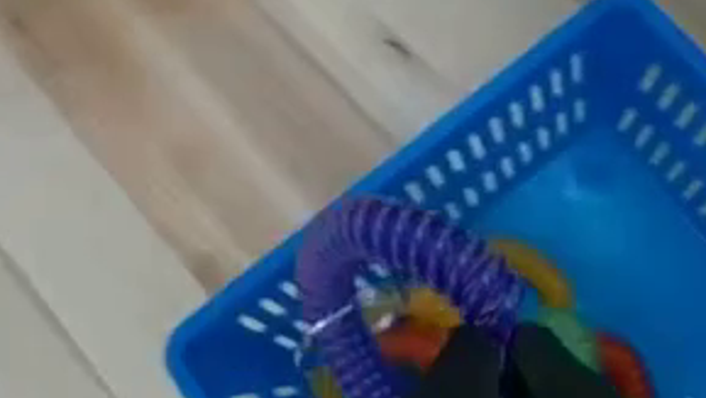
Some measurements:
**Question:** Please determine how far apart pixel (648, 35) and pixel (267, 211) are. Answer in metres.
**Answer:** approximately 0.132 metres

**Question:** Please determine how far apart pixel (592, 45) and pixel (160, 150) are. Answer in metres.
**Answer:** approximately 0.151 metres

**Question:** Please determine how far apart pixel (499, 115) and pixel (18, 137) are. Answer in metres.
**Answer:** approximately 0.179 metres

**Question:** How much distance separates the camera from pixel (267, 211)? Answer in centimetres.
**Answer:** approximately 26.7 centimetres

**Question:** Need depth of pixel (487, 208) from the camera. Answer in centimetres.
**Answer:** approximately 24.7 centimetres

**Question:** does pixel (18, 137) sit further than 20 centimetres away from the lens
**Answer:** yes

